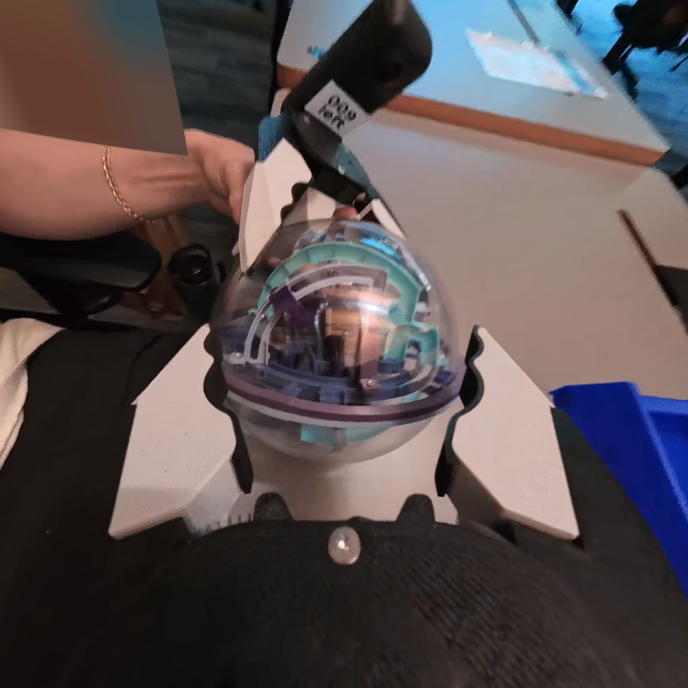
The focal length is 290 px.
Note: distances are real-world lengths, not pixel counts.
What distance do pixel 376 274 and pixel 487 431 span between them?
8.1 centimetres

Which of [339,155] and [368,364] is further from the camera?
[339,155]

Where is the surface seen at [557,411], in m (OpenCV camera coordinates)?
(0.060, 0.019, 0.081)

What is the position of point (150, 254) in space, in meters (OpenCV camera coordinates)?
(-0.237, -0.110, 0.353)

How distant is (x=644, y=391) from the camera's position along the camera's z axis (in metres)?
0.328

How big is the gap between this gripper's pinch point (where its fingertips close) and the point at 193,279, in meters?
0.812

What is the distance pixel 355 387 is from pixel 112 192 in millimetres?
289

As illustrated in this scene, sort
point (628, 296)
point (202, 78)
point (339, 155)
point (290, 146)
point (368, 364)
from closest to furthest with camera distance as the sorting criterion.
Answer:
point (368, 364)
point (290, 146)
point (339, 155)
point (628, 296)
point (202, 78)

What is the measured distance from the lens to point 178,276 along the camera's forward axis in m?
0.810

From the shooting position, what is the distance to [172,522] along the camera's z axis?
0.185 ft

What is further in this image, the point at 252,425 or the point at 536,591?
the point at 252,425

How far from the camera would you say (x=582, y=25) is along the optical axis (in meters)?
2.842

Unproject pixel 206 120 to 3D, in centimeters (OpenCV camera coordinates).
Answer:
(-74.1, -120.0, 155.2)

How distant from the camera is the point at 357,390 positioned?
119mm

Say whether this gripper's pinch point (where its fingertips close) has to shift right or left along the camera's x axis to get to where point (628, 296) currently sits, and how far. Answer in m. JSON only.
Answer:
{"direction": "right", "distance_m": 0.389}

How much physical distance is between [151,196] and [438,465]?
30.6 centimetres

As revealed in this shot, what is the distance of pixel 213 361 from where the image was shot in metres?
0.099

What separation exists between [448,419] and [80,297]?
0.564m

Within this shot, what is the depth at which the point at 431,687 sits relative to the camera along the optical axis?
3.7cm

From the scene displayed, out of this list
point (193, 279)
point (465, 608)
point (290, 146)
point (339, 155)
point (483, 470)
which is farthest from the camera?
point (193, 279)

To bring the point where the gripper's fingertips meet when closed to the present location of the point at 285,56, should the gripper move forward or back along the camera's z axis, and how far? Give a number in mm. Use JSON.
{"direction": "forward", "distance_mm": 324}

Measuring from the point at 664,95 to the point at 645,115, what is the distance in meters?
0.717

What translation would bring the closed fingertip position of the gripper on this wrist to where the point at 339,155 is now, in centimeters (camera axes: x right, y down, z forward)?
(-0.4, -12.6, 6.2)

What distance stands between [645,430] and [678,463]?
192 mm

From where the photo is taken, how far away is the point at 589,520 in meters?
0.057

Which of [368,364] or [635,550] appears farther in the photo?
[368,364]

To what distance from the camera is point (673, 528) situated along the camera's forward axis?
0.552 feet
